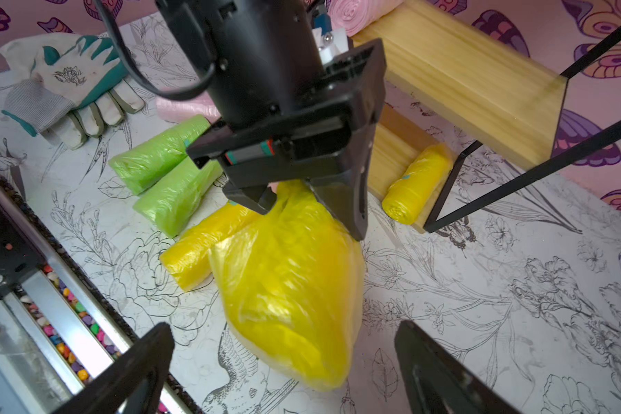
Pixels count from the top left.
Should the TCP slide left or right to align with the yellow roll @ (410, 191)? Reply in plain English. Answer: Right.
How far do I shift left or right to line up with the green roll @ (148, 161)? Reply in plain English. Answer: Something like 183 mm to the left.
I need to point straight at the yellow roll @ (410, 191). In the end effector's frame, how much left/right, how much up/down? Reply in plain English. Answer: It's 187 mm to the right and 53 mm down in the gripper's frame.
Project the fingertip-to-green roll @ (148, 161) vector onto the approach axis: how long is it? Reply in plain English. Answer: 237 mm more.
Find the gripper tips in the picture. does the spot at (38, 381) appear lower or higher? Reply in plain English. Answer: In the picture, the spot at (38, 381) appears lower than the gripper tips.
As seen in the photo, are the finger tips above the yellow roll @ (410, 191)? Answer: No.
